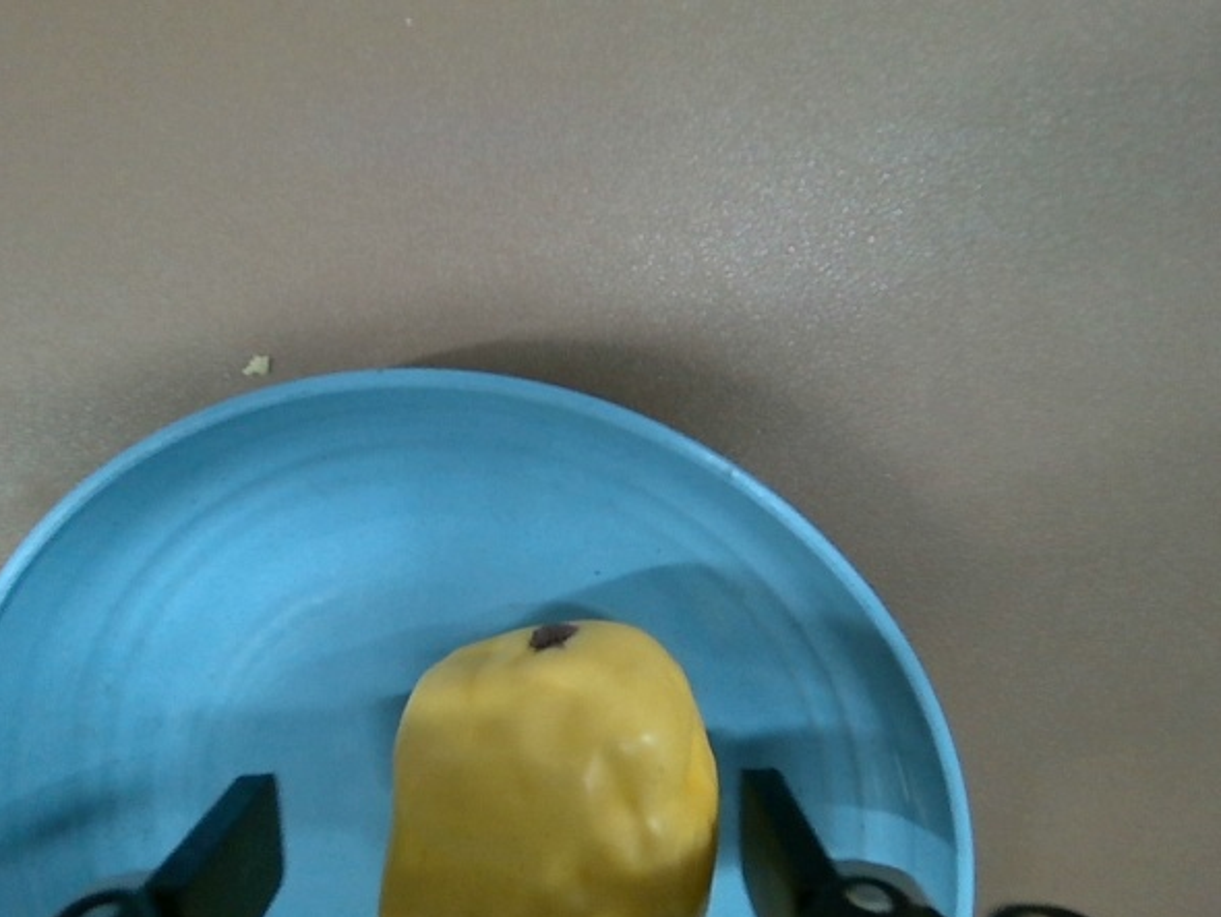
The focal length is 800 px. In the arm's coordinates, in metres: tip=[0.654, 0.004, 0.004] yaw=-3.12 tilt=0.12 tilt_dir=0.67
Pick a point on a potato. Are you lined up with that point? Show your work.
Potato: pixel (553, 806)
Where the gripper would land: (511, 791)
Gap right in the picture ≈ 0.012 m
Gap up in the picture ≈ 0.019 m
Picture right, in the arm's axes = (cos(yaw), sin(yaw)) = (cos(-3.12), sin(-3.12)) = (-1.000, -0.022)
Picture up, in the arm's axes = (-sin(yaw), cos(yaw)) = (0.022, -1.000)
Move = gap right * picture right + gap up * picture up = 0.012 * (-1.000, -0.022) + 0.019 * (0.022, -1.000) = (-0.012, -0.019) m
Target = tip + move = (0.654, 0.004) + (-0.012, -0.019) = (0.642, -0.015) m
Distance to move = sqrt((-0.012)^2 + (-0.019)^2) = 0.022 m
Lined up (within 0.02 m)? 0.022 >= 0.02, so no
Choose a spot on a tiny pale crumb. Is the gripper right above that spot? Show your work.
Tiny pale crumb: pixel (255, 367)
Where the gripper would land: (511, 791)
Gap right in the picture ≈ -0.051 m
Gap up in the picture ≈ 0.086 m
Picture right, in the arm's axes = (cos(yaw), sin(yaw)) = (cos(-3.12), sin(-3.12)) = (-1.000, -0.022)
Picture up, in the arm's axes = (-sin(yaw), cos(yaw)) = (0.022, -1.000)
Move = gap right * picture right + gap up * picture up = -0.051 * (-1.000, -0.022) + 0.086 * (0.022, -1.000) = (0.053, -0.085) m
Target = tip + move = (0.654, 0.004) + (0.053, -0.085) = (0.707, -0.081) m
Distance to move = sqrt(0.053^2 + (-0.085)^2) = 0.100 m
Lined up (within 0.02 m)? 0.100 >= 0.02, so no
